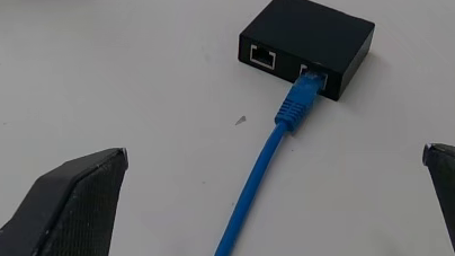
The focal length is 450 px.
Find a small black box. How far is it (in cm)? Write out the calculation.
Position in the image: (299, 35)
Endpoints: (253, 20), (360, 64)
Apparent size = sqrt((360 - 253)^2 + (64 - 20)^2) = 116 px
Real size ≈ 5.6 cm
Distance from the camera = focal length * real size / apparent size = 450 * 5.6 / 116 = 21.7 cm
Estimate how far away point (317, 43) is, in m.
0.213
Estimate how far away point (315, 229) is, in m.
0.164
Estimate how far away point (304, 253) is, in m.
0.157
